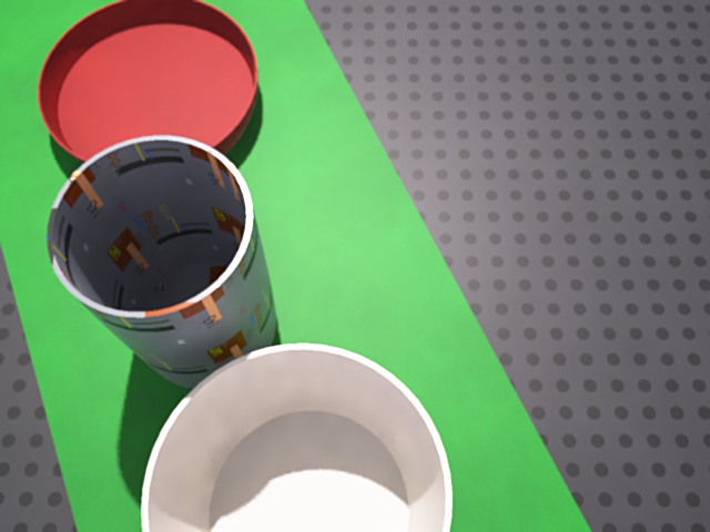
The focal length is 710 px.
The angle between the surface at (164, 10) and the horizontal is 77 degrees.
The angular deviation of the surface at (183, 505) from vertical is 9 degrees.
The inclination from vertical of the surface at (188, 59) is 90 degrees.
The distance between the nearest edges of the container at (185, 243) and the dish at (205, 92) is 0.046 m.
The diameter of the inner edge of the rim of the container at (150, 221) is 0.071 m.
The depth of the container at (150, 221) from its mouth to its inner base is 0.107 m.
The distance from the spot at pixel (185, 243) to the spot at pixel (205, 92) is 0.108 m.
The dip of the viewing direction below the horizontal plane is 66 degrees.
